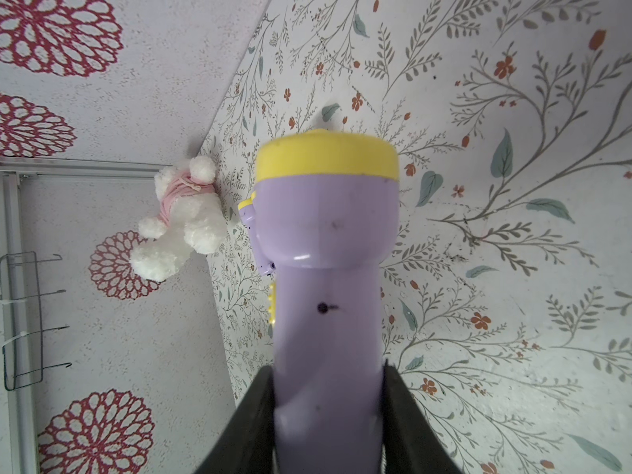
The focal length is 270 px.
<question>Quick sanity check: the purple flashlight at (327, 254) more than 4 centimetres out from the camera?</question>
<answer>Yes.</answer>
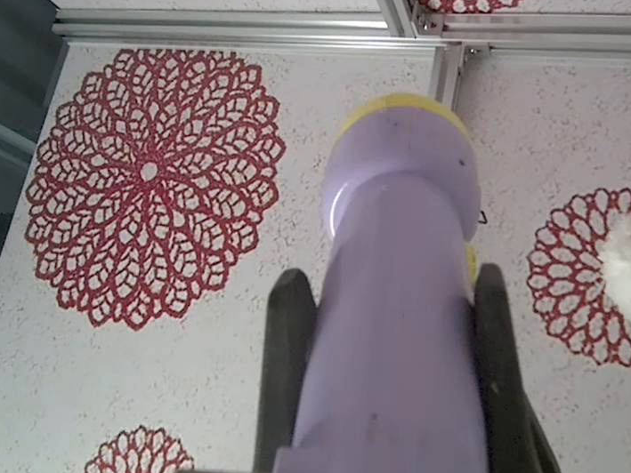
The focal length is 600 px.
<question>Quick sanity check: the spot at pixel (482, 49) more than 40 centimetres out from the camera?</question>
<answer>Yes.</answer>
